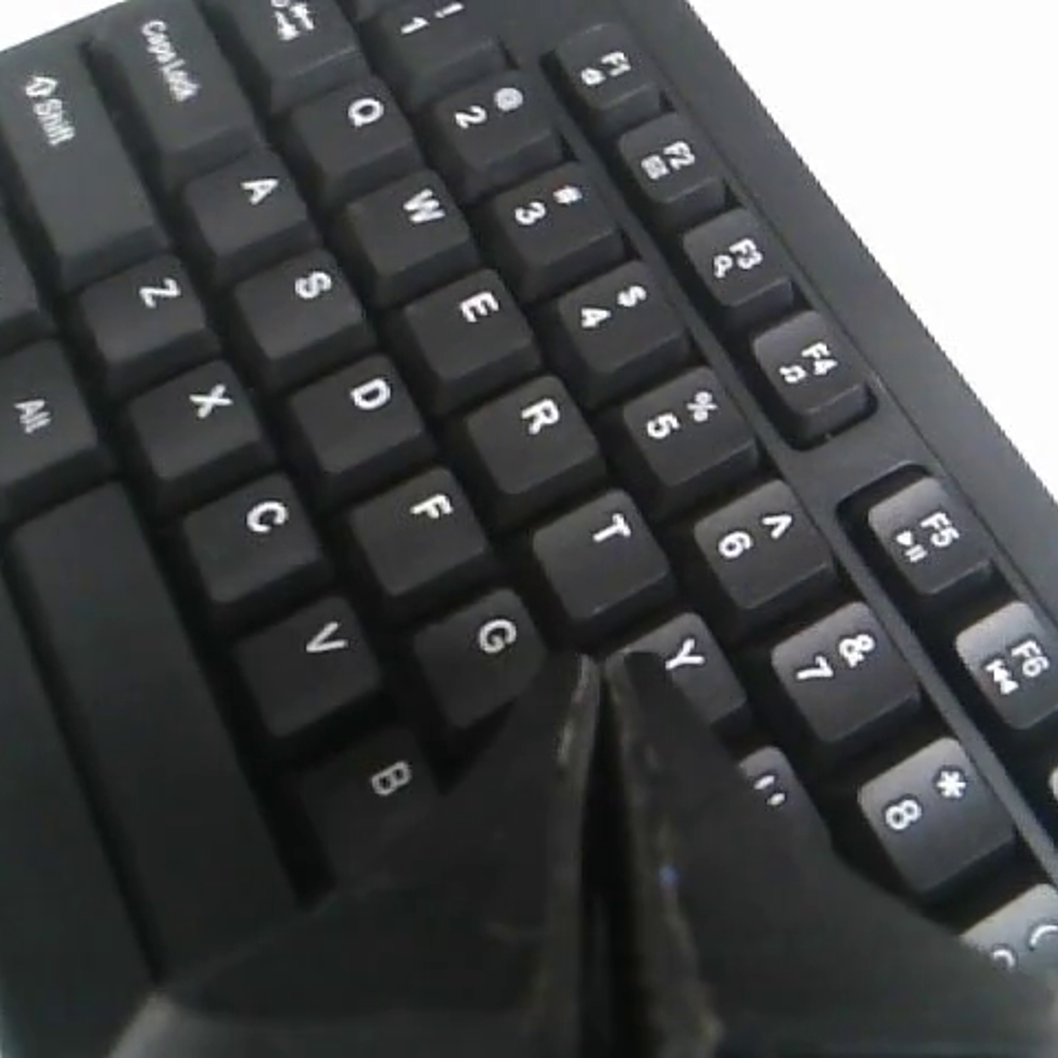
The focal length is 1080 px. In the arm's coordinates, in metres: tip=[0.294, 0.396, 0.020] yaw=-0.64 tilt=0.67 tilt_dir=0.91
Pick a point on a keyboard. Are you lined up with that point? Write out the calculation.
Keyboard: pixel (358, 422)
Spot straight below the gripper: (597, 794)
Offset right in the picture ≈ -0.031 m
Offset up in the picture ≈ 0.047 m
Picture right, in the arm's axes = (cos(yaw), sin(yaw)) = (cos(-0.64), sin(-0.64)) = (0.802, -0.597)
Picture up, in the arm's axes = (-sin(yaw), cos(yaw)) = (0.597, 0.802)
Move = offset right × picture right + offset up × picture up = -0.031 × (0.802, -0.597) + 0.047 × (0.597, 0.802) = (0.003, 0.056) m
New position = tip + move = (0.294, 0.396) + (0.003, 0.056) = (0.297, 0.452) m
Length of the move = √(0.003² + 0.056²) = 0.056 m
Lined up (within 0.02 m)? 0.056 ≥ 0.02, so no
